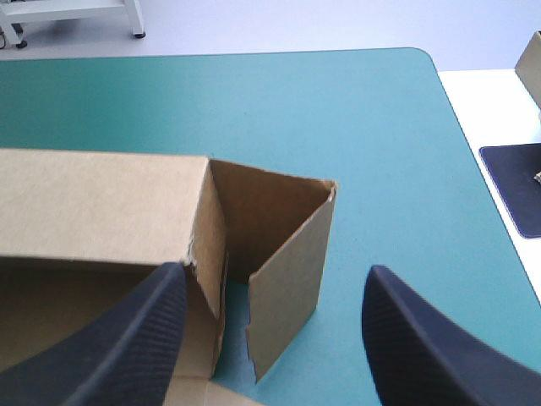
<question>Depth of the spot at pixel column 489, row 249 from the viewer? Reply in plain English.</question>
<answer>Measured from the camera, the spot at pixel column 489, row 249 is 48.2 cm away.</answer>
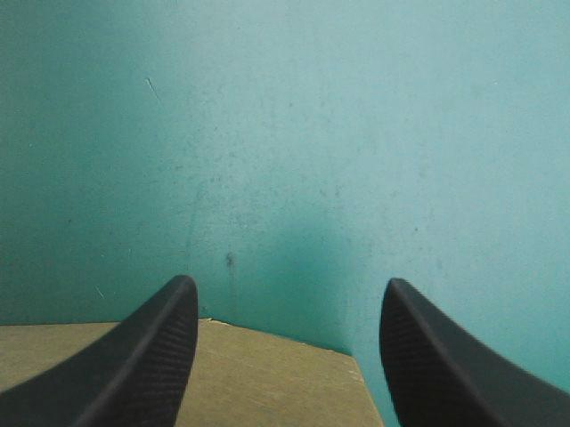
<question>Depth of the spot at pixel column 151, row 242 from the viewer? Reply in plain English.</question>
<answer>Measured from the camera, the spot at pixel column 151, row 242 is 31.8 cm away.</answer>
